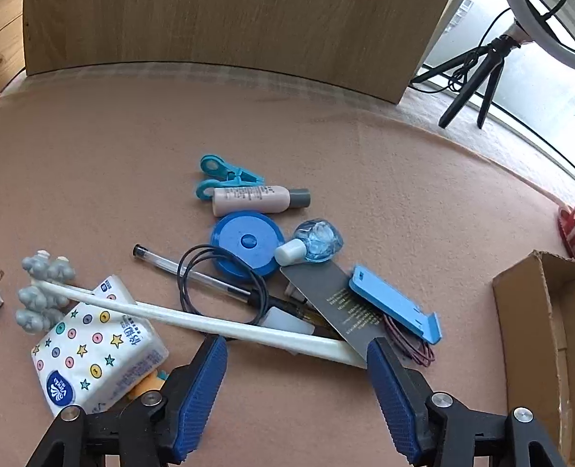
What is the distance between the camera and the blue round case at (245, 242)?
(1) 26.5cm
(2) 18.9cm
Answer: (2) 18.9cm
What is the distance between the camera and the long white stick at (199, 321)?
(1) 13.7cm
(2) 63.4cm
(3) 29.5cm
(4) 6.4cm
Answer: (1) 13.7cm
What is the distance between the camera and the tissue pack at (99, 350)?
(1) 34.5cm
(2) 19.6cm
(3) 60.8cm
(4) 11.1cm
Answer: (4) 11.1cm
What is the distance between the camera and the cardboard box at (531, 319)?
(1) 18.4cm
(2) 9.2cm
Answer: (1) 18.4cm
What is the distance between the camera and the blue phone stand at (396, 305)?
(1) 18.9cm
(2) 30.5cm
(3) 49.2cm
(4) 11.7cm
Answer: (1) 18.9cm
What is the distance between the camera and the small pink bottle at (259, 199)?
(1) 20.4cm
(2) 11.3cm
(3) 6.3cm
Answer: (1) 20.4cm
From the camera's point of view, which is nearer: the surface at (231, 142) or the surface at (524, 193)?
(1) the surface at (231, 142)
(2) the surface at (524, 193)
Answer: (1) the surface at (231, 142)
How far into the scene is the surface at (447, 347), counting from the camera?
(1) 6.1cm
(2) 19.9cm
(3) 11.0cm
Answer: (2) 19.9cm
